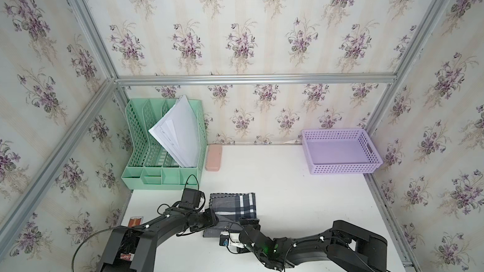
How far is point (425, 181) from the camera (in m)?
0.86
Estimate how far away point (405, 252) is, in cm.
89.7
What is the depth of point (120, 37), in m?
0.85
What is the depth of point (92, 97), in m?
0.84
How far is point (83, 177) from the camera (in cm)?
80.6
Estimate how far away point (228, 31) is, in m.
0.85
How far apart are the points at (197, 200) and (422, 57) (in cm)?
100.2
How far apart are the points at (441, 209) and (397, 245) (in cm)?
21.5
